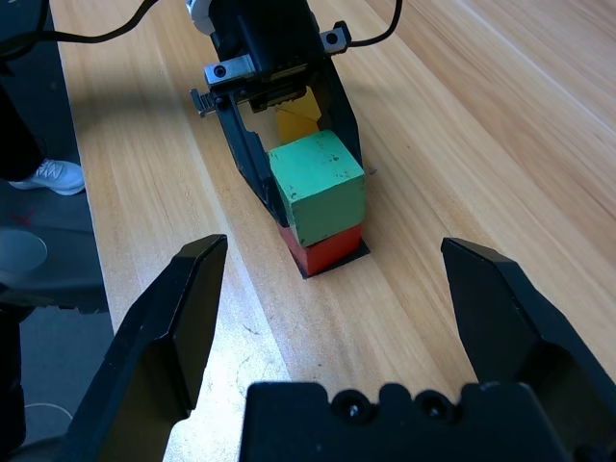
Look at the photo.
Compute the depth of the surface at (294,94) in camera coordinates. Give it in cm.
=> approx. 23.7 cm
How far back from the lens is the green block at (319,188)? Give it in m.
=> approx. 0.186 m
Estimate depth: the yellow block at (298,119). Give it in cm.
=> approx. 27.2 cm
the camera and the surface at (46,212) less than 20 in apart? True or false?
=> false
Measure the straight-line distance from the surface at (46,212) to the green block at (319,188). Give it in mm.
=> approx. 1351 mm
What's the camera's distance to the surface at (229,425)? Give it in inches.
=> approx. 8.1 in
